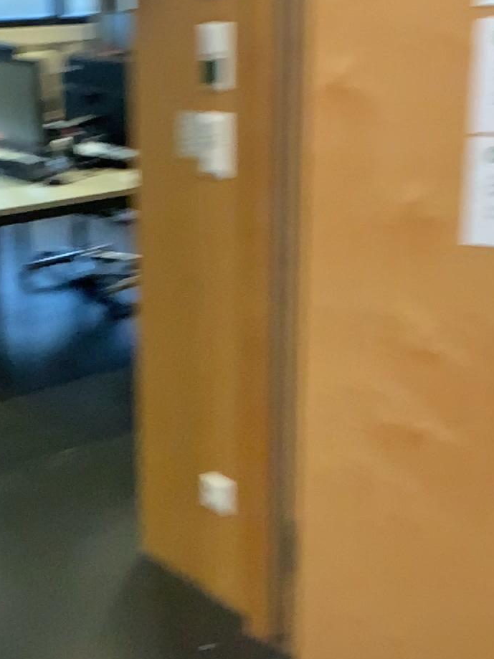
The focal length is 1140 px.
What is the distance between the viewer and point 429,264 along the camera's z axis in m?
2.27

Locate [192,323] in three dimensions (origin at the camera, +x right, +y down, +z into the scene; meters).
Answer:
(-0.13, -0.01, 2.75)

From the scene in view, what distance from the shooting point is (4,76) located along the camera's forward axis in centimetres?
443

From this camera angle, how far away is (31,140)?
177 inches

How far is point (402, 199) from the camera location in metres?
2.25

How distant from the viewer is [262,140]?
7.78 ft

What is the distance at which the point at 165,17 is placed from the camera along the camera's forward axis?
2.57 meters

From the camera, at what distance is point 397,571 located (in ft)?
8.18

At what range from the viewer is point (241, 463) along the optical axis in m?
2.69

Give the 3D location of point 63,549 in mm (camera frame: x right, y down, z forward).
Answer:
(-509, 610, 3182)

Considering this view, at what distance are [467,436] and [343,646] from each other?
1.94ft

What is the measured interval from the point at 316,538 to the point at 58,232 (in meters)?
2.36

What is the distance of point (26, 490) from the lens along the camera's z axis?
3.53 metres

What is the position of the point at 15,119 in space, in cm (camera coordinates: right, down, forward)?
(-91, -83, 444)
